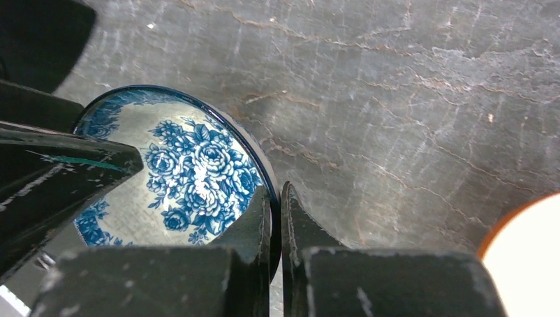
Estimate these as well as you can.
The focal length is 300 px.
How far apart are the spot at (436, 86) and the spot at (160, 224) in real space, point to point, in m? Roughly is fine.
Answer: 0.20
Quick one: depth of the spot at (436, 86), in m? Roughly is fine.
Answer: 0.21
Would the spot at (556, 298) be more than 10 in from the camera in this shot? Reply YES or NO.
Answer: NO
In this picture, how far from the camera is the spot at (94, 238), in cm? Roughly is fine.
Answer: 16
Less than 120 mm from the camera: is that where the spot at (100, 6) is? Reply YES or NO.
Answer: NO
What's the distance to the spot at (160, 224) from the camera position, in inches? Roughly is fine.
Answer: 7
